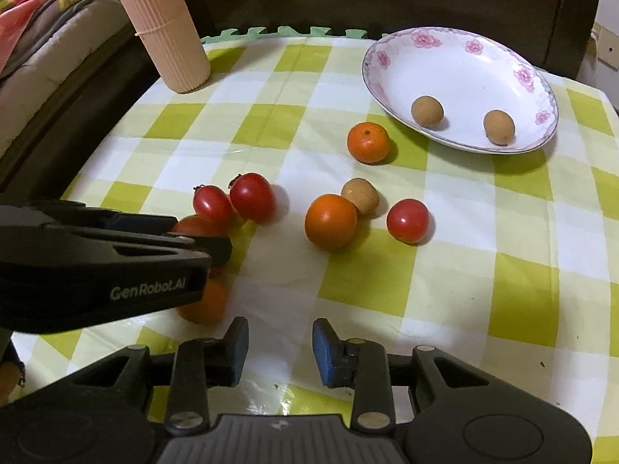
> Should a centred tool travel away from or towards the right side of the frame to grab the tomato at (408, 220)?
Towards
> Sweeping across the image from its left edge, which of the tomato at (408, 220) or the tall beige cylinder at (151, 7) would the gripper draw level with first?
The tall beige cylinder
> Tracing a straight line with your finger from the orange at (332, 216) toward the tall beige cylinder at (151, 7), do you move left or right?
Left
